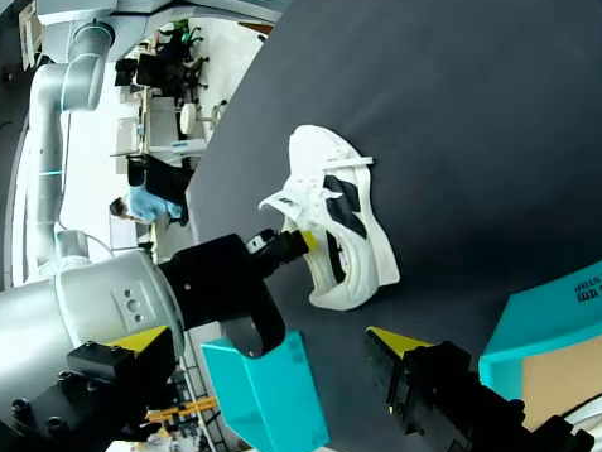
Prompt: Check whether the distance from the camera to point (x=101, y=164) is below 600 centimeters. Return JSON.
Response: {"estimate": true}

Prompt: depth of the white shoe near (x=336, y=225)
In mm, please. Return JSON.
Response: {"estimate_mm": 325}

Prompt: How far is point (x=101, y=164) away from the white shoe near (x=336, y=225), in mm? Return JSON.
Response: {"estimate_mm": 3784}

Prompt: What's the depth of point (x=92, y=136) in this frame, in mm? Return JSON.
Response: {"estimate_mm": 2815}

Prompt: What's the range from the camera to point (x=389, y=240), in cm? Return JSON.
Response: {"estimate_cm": 36.0}

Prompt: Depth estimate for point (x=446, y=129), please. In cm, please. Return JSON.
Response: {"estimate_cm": 27.4}

